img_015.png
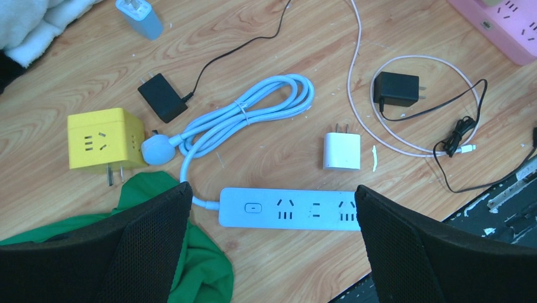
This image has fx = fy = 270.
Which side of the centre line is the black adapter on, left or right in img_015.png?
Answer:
left
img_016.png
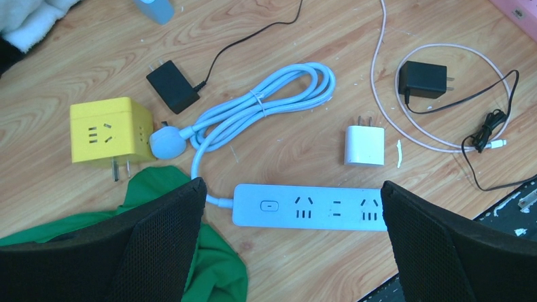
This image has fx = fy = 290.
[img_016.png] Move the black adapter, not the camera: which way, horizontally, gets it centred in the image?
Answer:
right
